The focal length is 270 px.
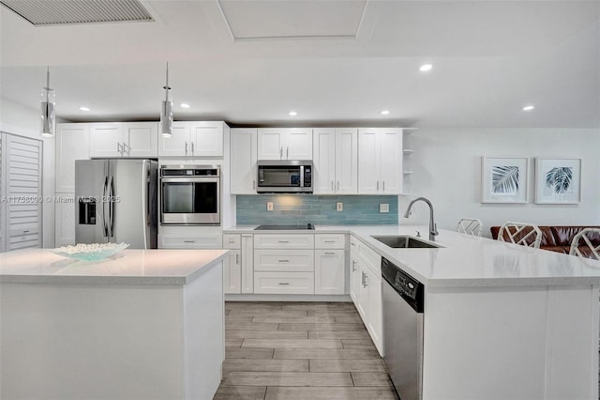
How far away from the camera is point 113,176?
10.1 feet

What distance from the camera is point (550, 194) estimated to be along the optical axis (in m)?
4.03

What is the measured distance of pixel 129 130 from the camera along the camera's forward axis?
3359 mm

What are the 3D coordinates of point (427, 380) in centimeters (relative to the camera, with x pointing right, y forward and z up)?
(59, 125, -84)

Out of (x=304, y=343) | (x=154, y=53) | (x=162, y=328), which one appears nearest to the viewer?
(x=162, y=328)

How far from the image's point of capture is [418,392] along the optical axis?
4.28 ft

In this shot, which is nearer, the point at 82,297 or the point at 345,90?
the point at 82,297

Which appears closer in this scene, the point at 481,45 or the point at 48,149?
the point at 481,45

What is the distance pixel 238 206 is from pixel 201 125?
3.95 ft

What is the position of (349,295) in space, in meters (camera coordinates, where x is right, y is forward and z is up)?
(0.60, 3.29, -1.17)

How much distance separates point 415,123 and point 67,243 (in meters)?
4.81

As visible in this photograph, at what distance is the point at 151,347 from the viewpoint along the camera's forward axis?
4.25ft

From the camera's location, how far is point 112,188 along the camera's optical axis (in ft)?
10.1

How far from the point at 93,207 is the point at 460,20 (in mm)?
3737

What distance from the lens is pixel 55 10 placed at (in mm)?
1185

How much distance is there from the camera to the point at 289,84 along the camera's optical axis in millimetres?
2486

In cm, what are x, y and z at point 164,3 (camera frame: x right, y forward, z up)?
(-58, 114, 84)

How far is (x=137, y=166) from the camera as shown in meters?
3.08

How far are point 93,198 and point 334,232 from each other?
2834 millimetres

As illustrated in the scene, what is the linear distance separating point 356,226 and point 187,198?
2212 mm

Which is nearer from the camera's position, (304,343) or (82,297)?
(82,297)

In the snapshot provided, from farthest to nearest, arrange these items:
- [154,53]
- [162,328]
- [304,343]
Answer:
[304,343] > [154,53] > [162,328]

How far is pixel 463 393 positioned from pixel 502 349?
28 centimetres
